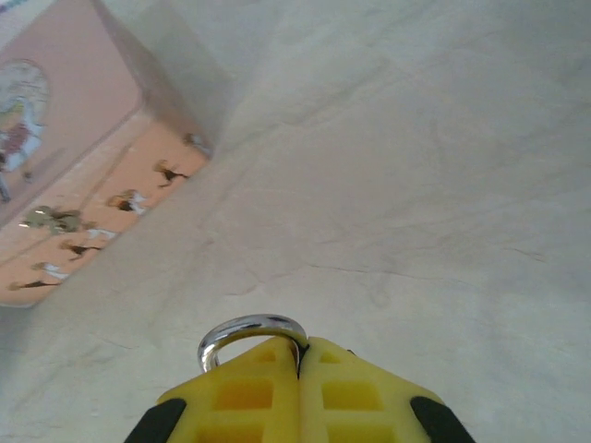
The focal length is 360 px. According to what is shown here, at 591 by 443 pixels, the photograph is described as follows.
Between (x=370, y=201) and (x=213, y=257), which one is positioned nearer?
(x=370, y=201)

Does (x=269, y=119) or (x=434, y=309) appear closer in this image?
(x=434, y=309)

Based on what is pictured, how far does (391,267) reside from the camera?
240 millimetres

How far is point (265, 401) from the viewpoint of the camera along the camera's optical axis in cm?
7.2

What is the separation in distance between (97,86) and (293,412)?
10.96 inches

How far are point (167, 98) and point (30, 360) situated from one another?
0.865 feet

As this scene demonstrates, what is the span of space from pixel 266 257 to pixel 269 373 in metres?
0.200

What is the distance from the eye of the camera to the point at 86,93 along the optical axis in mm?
264

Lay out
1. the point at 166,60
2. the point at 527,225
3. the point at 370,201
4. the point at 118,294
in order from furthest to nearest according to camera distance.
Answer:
1. the point at 166,60
2. the point at 118,294
3. the point at 370,201
4. the point at 527,225

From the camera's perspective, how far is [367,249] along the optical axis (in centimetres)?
24.8

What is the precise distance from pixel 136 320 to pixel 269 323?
0.250 meters

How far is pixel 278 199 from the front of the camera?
0.928ft

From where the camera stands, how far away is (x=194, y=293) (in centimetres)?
28.4

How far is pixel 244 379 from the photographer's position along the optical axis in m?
0.071

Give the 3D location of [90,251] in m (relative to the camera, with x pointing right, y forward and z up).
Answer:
(-0.180, 0.324, -0.026)

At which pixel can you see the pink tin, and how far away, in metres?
(65,175), 0.248 metres

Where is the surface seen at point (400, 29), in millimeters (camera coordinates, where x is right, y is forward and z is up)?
(88, 290, 155)

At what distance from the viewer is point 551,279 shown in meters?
0.207
